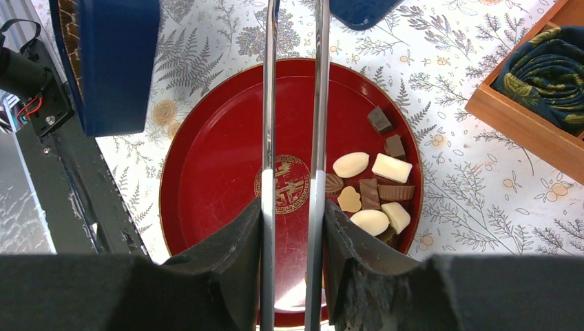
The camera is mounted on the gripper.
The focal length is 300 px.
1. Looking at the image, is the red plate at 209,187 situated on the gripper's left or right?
Left
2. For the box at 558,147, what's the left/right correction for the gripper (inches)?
9.3 inches to the right
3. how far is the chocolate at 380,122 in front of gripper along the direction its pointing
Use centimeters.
15.7 centimeters
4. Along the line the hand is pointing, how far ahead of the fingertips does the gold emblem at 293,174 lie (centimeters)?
13.8 centimeters
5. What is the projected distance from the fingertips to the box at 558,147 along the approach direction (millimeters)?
101 millimeters
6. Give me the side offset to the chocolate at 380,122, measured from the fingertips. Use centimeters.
9.1 centimeters to the right
